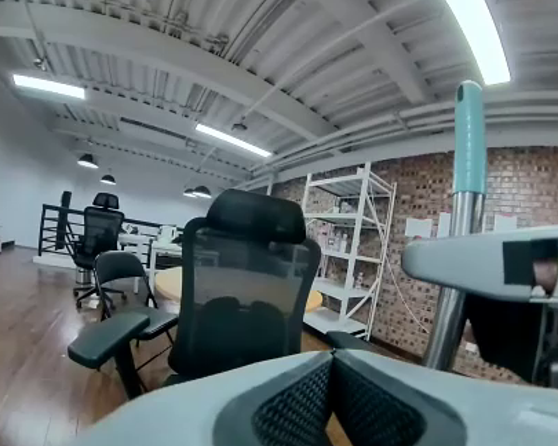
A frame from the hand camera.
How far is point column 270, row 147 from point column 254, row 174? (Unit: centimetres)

~127.7 cm.

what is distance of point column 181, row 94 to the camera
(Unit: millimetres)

~3196 mm.

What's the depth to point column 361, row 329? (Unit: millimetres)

~2082 mm.

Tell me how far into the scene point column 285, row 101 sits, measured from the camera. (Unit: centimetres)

~273.4 cm.

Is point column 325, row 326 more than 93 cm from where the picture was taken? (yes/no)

Yes.

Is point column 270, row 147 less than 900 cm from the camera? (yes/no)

Yes.

